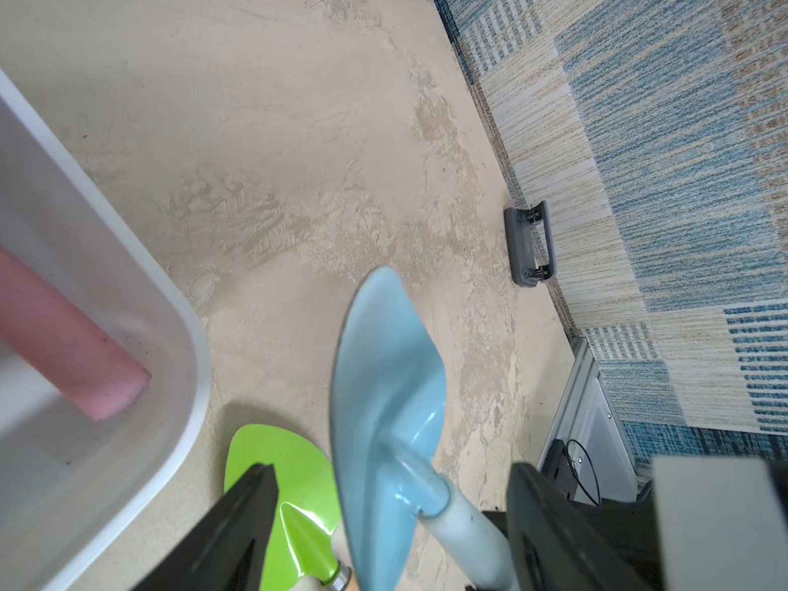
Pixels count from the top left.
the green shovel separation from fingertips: 15.3 cm
